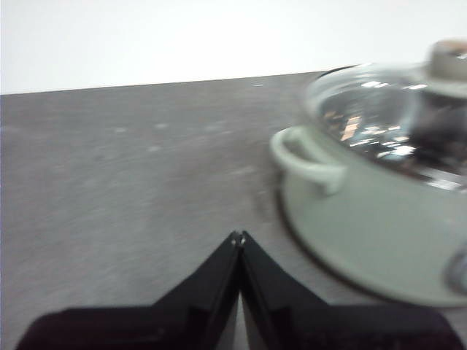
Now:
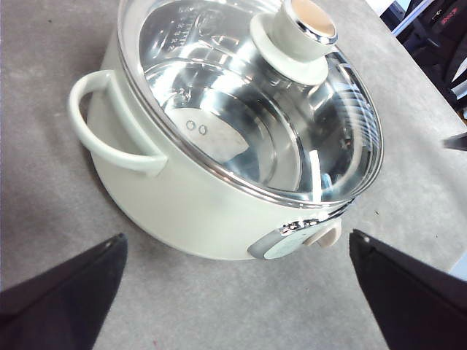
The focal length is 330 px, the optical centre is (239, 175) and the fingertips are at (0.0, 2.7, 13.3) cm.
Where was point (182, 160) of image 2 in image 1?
[361, 170]
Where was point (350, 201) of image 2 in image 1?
out of view
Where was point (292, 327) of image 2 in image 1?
out of view
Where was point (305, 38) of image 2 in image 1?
[464, 61]
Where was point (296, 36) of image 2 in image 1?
[455, 63]
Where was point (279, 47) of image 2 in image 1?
[443, 78]
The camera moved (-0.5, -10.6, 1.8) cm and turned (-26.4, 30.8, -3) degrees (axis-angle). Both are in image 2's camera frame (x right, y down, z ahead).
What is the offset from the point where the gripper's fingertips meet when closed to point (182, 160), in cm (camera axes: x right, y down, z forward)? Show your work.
Match in image 1: (361, 170)
Lens distortion: small
With the camera's turn undone = (361, 170) rotated by (26.4, -30.8, 3) degrees = (182, 8)
Disparity in y = 8 - 160 = -152 px
Pixels from centre = 8 - 175 = -167 px
Depth = (focal length * move down - pixels from centre * move ahead) / disparity = (330 * (-10.6) - (-167) * 1.8) / (-152) = (-3498 - (-300.6)) / (-152) = -3197.4 / (-152) = 21.0 cm
Right of the camera = (x - centre x) * depth / focal length = (182 - 239) * 21.0 / 330 = -3.6 cm
Down from the camera = (y - centre y) * depth / focal length = (160 - 175) * 21.0 / 330 = -1.0 cm
From the fingertips = (right, down, depth) - fingertips = (-3.6, -1.0, 21.0) - (0.0, 2.7, 13.3) = (-3.6, -3.7, 7.7) cm
If I closed now, would that point be between the fingertips? no
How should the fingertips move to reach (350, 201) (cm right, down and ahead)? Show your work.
Match in image 1: out of view, so can't triangulate
Depth by eye ~ 25.4 cm
Right of the camera = (x - centre x) * depth / focal length = (350 - 239) * 25.4 / 330 = 8.5 cm
Down from the camera = (y - centre y) * depth / focal length = (201 - 175) * 25.4 / 330 = 2.0 cm
From the fingertips = (right, down, depth) - fingertips = (8.5, 2.0, 25.4) - (0.0, 2.7, 13.3) = (8.5, -0.7, 12.1) cm
If I closed now, would that point be between the fingertips? no
